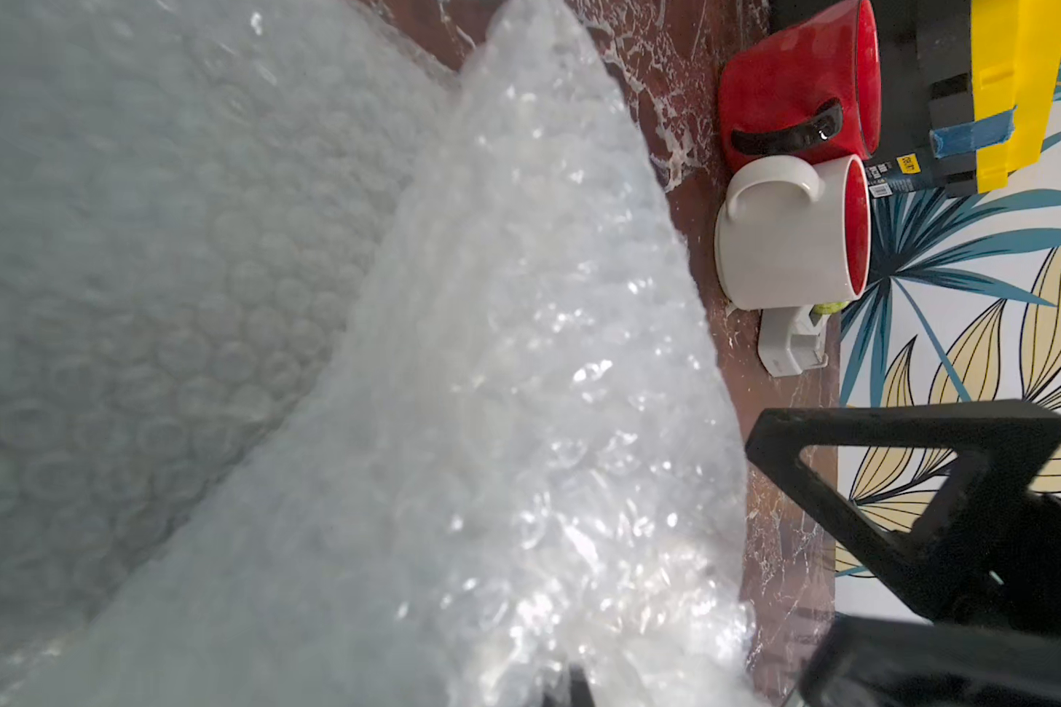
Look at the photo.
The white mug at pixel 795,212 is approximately 11.0 cm in width.
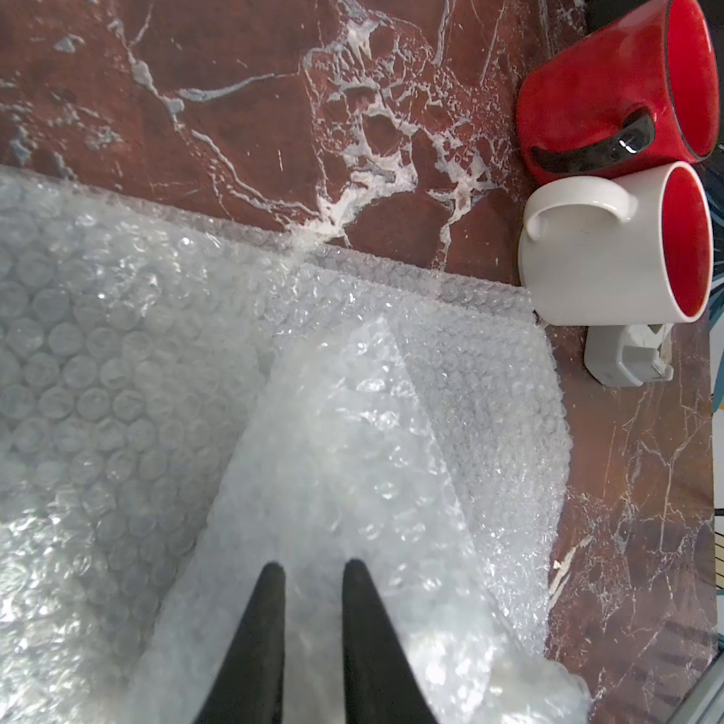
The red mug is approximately 7.9 cm in width.
